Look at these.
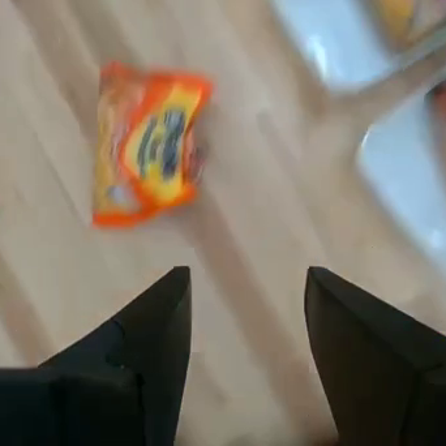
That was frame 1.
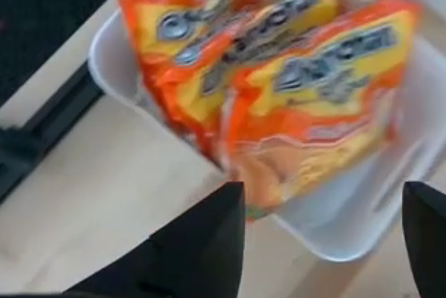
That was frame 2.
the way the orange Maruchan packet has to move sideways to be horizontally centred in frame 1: right.
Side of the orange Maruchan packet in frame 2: right.
